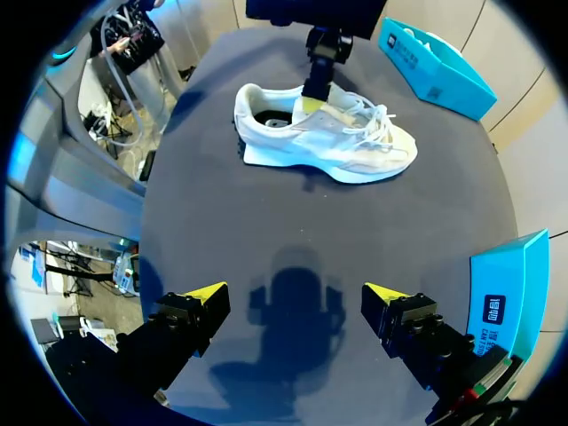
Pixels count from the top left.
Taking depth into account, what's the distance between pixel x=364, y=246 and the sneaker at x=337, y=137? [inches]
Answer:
Around 6.2 in, point to point.
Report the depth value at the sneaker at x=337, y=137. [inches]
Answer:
I'd say 8.5 in.
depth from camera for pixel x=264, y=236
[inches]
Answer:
About 10.4 in from the camera.
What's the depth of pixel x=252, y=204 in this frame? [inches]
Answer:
It's 10.9 in away.
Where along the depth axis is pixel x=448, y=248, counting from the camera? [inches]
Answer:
It's roughly 9.9 in from the lens.
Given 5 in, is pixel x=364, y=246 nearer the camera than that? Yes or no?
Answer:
no
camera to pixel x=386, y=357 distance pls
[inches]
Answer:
It's roughly 8.4 in from the lens.
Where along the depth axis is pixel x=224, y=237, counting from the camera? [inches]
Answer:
10.5 in or so.
